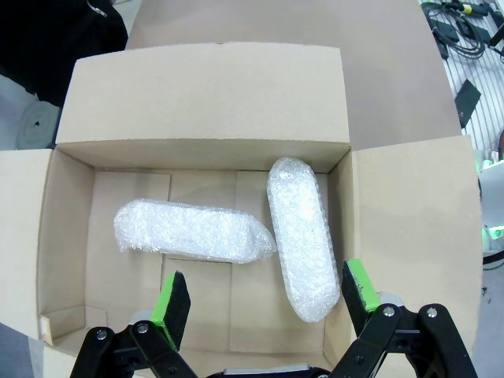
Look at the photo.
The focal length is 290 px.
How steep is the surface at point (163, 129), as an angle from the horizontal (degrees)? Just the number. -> 4
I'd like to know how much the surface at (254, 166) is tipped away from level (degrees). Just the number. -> 85
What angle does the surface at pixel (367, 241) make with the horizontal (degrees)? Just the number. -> 33
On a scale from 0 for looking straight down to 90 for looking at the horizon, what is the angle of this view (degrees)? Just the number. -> 11
